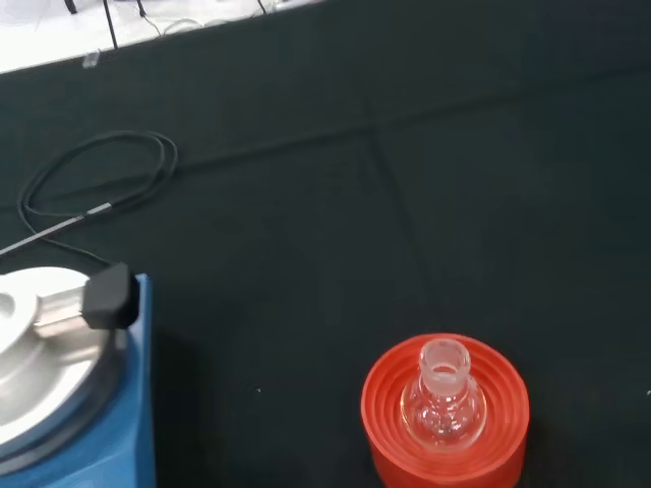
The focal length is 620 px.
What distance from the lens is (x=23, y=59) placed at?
8.890ft

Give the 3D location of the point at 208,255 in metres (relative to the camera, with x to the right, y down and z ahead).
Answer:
(-0.108, 0.010, 0.556)

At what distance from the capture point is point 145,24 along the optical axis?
2.775 meters

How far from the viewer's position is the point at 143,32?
272.4cm

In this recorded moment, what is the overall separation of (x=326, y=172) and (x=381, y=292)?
0.557 feet

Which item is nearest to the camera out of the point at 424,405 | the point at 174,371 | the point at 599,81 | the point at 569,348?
the point at 424,405

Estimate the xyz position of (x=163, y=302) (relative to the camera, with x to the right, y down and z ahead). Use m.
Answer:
(-0.139, 0.049, 0.524)

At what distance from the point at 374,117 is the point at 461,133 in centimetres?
9.8

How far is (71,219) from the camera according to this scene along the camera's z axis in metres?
0.626

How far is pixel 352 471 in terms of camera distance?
0.392 m

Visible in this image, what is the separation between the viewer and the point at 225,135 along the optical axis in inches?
27.15

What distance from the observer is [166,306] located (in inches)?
20.45

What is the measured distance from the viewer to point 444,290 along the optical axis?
483 millimetres

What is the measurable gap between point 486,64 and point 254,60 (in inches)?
11.46

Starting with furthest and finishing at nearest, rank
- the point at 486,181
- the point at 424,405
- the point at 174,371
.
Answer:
the point at 486,181, the point at 174,371, the point at 424,405

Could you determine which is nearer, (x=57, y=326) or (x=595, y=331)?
(x=57, y=326)

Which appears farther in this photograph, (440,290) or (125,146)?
(125,146)

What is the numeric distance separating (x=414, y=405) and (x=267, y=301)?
0.600 feet

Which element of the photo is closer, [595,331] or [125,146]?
[595,331]

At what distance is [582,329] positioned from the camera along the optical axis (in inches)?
17.25

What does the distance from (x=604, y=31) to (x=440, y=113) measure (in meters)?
0.231

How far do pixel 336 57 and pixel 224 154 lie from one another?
0.211m

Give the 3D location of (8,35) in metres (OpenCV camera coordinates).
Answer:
(-1.498, -0.986, 2.935)
